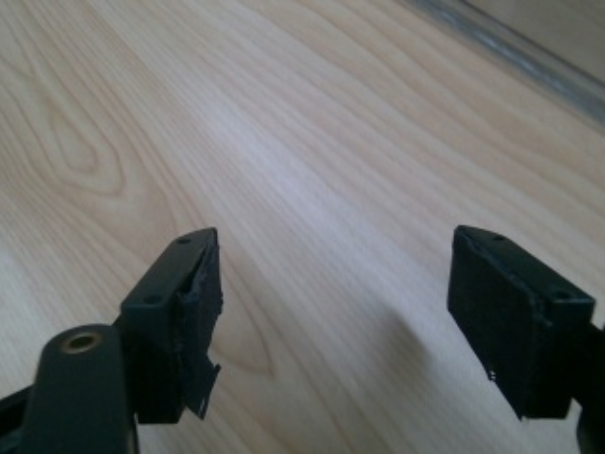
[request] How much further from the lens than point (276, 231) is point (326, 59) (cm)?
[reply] approximately 3.9 centimeters
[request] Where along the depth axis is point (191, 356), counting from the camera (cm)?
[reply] approximately 7.3 centimeters
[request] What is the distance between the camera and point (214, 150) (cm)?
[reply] approximately 14.7 centimeters
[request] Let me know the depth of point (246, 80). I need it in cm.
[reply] approximately 16.3 centimeters
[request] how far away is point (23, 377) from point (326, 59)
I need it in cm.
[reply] approximately 15.2 centimeters
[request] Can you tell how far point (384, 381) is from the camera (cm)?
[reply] approximately 11.3 centimeters
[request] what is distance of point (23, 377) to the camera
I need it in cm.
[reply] approximately 10.9 centimeters
